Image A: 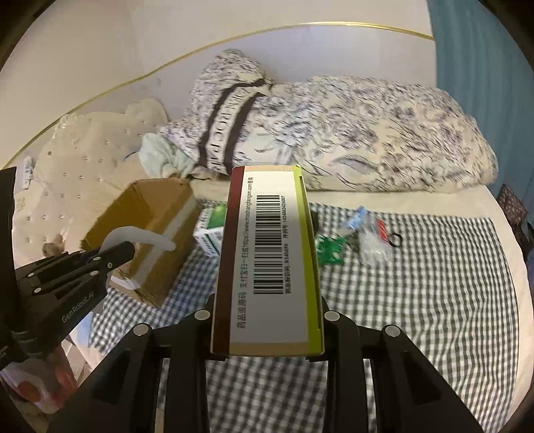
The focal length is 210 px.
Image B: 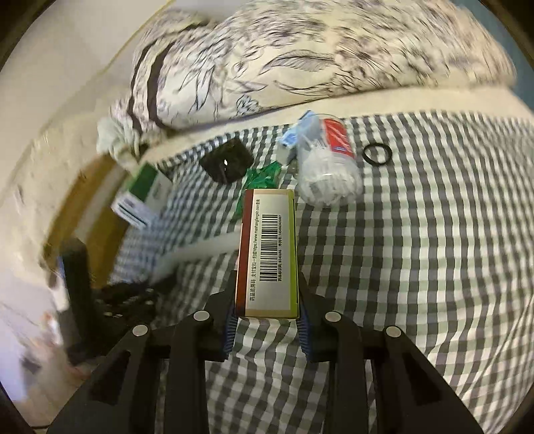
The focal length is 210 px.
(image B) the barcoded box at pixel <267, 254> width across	3 cm
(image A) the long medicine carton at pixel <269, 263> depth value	9 cm
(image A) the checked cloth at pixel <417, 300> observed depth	29 cm
